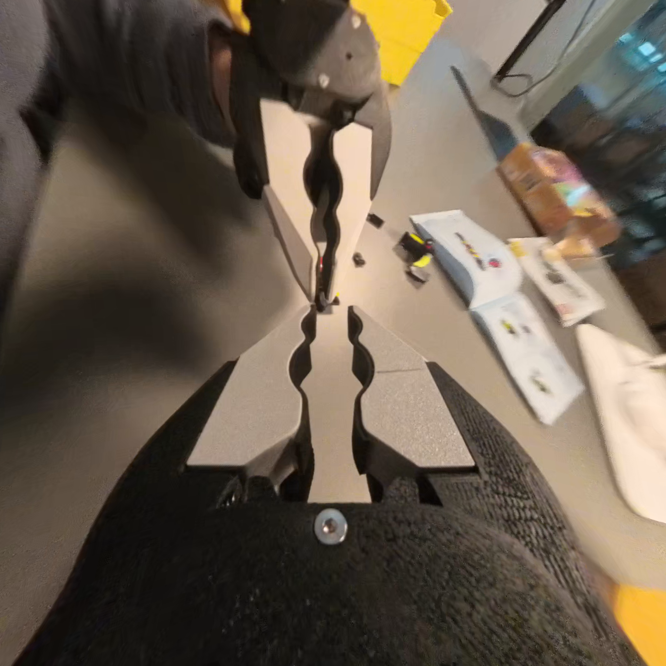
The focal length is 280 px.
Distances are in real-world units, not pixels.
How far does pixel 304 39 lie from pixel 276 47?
0.056 ft

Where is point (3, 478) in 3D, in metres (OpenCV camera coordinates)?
(-0.155, 0.068, 0.132)

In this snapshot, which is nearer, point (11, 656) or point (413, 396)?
point (413, 396)

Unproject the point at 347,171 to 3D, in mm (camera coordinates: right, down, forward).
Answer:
(8, -91, 157)

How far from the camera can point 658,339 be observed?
1.981 metres

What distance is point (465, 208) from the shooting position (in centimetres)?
39.5

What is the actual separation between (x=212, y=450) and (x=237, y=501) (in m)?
0.013

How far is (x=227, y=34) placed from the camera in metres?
0.187

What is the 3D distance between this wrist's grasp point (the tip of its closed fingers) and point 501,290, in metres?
0.270

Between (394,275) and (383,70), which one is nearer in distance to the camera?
(394,275)

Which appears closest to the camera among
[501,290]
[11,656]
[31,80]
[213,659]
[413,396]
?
[213,659]

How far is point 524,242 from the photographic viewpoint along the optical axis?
416 millimetres

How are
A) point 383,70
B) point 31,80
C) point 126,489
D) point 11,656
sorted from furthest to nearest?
point 383,70, point 31,80, point 11,656, point 126,489

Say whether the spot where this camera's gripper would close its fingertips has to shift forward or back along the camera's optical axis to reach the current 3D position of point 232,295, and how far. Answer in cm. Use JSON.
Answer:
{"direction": "forward", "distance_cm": 5.8}

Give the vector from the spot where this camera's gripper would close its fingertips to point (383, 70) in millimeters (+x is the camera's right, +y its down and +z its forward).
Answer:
(80, -396, 284)

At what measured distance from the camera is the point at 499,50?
2557mm

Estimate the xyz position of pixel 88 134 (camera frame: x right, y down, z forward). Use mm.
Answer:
(-189, -153, 216)

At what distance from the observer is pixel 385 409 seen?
0.078 meters

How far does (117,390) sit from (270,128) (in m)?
0.166

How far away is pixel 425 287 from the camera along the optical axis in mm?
297

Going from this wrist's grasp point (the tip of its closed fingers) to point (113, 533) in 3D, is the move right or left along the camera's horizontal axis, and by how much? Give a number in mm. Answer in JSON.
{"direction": "left", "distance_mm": 41}

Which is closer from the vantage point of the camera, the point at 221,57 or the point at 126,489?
the point at 126,489

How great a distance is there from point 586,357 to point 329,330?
34.7 cm

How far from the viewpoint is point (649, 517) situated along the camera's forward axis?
0.907 feet

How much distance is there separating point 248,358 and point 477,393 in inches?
9.46

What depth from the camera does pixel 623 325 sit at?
1.434 feet
